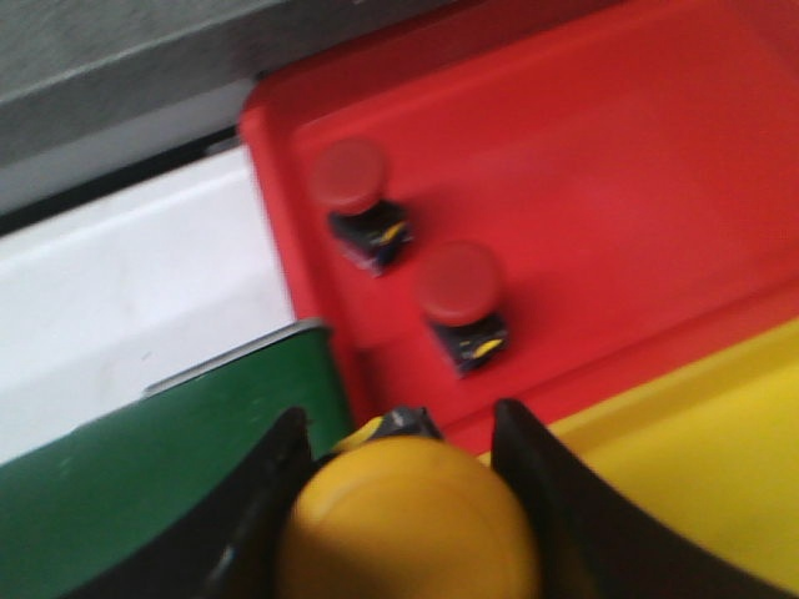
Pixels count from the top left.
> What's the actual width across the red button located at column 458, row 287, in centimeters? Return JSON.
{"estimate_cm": 3}
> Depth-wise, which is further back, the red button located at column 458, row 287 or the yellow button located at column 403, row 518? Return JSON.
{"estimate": "red button"}
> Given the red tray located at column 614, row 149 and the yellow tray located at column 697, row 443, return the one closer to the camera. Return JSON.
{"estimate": "yellow tray"}
